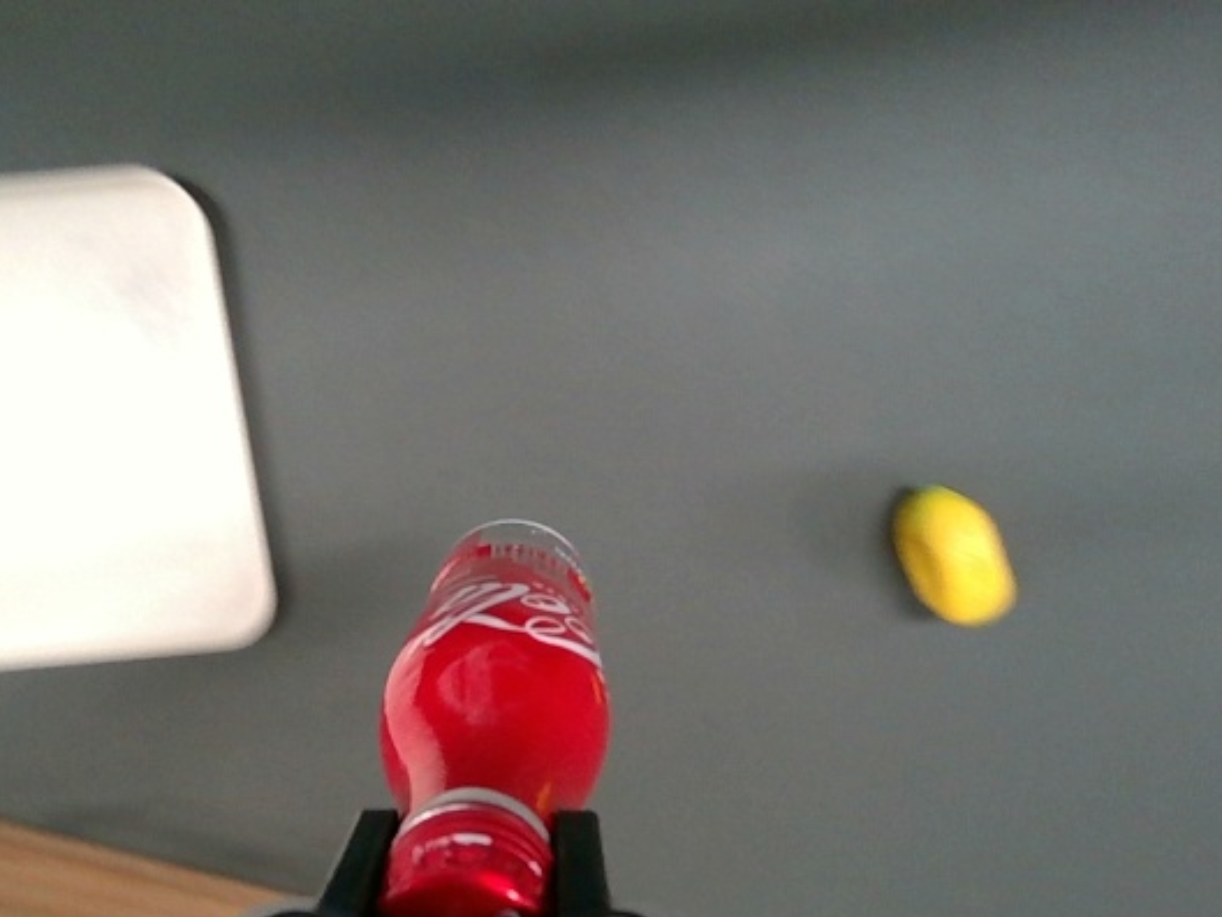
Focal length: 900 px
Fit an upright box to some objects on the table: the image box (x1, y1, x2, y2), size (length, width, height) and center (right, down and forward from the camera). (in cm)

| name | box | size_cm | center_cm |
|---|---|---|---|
| yellow lemon | [893, 486, 1016, 625] | [7.9, 4.9, 4.6] | [19.2, 5.4, 53.3] |

